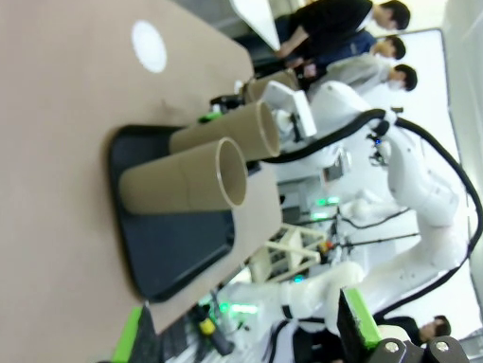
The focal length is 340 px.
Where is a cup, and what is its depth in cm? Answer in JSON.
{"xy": [201, 179], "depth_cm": 38.9}
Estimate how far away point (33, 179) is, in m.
0.336
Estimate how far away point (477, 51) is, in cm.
277.3
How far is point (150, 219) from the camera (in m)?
0.510
